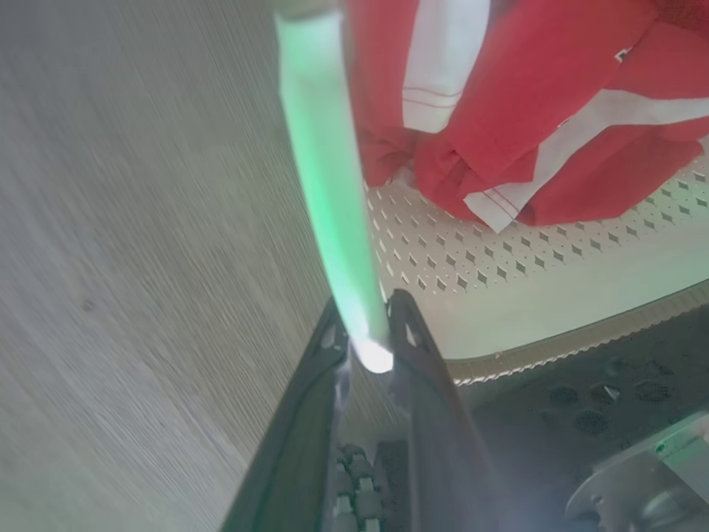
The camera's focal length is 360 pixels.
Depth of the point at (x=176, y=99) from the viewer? Around 0.267 m.
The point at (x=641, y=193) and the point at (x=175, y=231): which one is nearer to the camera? The point at (x=641, y=193).
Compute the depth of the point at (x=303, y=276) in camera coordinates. Around 0.331 m.
